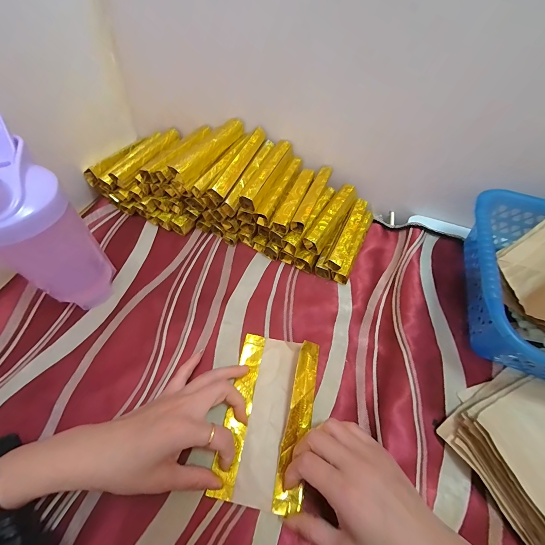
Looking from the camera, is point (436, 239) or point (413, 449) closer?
point (413, 449)

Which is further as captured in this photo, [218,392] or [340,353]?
[340,353]

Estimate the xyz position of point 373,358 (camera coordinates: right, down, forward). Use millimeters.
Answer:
(117, 100, 315)

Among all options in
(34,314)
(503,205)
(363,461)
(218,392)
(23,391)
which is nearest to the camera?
(363,461)

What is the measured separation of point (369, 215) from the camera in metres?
0.410

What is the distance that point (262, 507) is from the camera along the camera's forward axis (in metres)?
0.236

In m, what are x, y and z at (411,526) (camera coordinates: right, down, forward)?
(0.098, 0.180, 0.191)

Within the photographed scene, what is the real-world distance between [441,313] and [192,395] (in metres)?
0.309

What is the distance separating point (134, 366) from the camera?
11.59 inches

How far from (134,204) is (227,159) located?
0.161 metres

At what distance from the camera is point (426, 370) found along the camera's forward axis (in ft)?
0.969

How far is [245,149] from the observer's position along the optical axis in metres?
0.374

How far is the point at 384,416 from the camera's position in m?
0.278

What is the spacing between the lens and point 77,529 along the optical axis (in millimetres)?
224

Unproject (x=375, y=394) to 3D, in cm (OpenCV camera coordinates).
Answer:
(11.3, 13.3, 29.4)

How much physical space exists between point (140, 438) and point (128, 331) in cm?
13.6

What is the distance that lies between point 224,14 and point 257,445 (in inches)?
37.39

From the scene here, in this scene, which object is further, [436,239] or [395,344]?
[436,239]

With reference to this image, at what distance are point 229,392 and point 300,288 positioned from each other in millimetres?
159

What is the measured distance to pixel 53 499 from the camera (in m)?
0.233

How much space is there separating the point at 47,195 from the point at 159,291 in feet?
0.514

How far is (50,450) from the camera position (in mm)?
214

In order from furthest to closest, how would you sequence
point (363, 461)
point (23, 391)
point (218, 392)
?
point (23, 391) → point (218, 392) → point (363, 461)
